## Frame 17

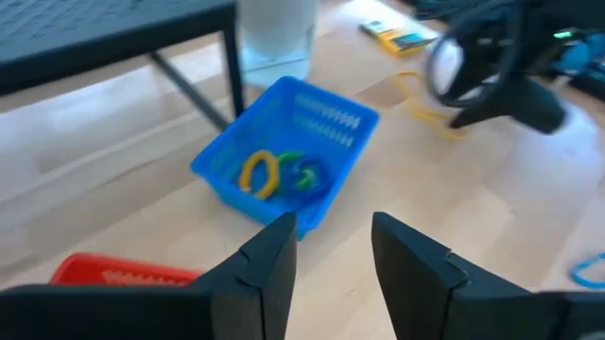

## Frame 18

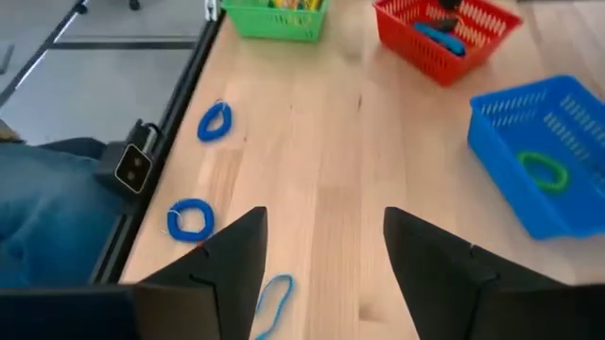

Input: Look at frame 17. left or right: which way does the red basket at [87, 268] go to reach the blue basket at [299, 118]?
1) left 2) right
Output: 2)
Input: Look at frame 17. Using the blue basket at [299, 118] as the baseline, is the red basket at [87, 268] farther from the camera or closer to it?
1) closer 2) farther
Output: 1)
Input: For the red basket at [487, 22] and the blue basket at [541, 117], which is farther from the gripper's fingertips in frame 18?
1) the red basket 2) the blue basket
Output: 1)
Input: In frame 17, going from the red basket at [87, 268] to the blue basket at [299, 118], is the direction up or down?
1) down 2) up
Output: 2)
